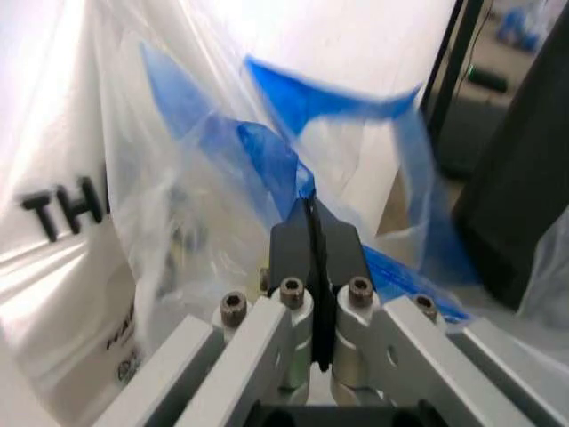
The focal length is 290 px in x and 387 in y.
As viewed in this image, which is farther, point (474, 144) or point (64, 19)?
point (474, 144)

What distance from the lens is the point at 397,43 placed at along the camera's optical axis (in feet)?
1.42

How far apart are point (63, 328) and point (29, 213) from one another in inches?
3.40

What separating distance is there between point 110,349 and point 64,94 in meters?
0.20

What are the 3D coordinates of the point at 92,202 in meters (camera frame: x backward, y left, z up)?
(-0.227, 0.150, 0.008)

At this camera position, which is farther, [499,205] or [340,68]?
[499,205]

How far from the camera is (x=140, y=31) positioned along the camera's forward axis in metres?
0.21

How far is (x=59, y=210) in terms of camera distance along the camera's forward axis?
21.6cm

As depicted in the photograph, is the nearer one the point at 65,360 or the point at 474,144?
the point at 65,360

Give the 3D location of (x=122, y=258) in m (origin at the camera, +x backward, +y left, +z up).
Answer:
(-0.271, 0.151, -0.030)

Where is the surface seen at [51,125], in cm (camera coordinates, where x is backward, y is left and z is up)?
(-19.9, 16.1, 4.7)

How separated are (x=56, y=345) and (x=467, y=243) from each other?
0.78 metres

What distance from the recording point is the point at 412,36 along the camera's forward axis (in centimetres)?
44.7

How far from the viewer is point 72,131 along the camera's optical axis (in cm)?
20.4

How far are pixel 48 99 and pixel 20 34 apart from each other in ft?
0.10

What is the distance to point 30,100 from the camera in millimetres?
193

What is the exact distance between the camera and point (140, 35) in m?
0.21

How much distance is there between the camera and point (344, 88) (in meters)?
0.41

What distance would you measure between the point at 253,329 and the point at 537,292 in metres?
0.75

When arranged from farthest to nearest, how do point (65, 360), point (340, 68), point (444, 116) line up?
1. point (444, 116)
2. point (340, 68)
3. point (65, 360)

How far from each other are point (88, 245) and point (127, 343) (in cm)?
13.1

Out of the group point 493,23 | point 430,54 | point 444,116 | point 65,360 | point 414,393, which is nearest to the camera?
point 414,393

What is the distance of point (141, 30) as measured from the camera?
214 millimetres
